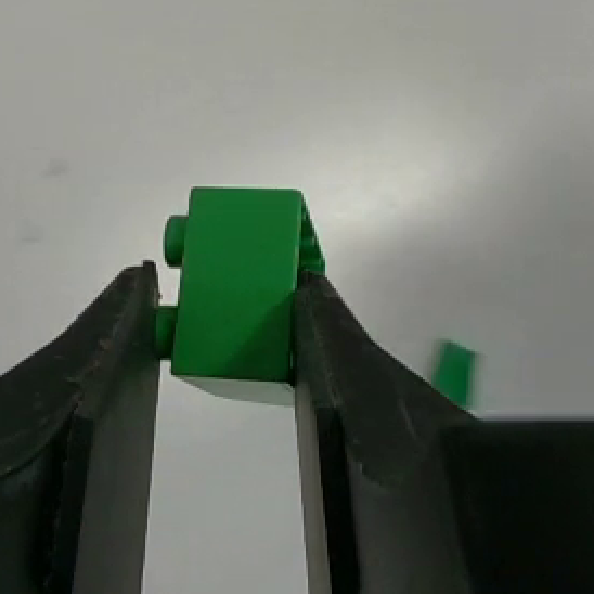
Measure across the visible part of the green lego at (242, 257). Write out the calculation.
Actual span: about 3.1 cm
Opposite edges: (234, 378), (248, 190)
Span in the image = sqrt((248 - 234)^2 + (378 - 190)^2) = 189 px
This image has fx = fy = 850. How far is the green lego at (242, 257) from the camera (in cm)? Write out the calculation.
Distance = focal length * actual span / span in the image = 850 * 3.1 / 189 = 13.9 cm
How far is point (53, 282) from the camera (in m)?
0.364
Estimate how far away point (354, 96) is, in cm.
41.6
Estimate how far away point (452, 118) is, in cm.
42.6
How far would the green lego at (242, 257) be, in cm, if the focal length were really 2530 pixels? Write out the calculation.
Distance = focal length * actual span / span in the image = 2530 * 3.1 / 189 = 41.5 cm
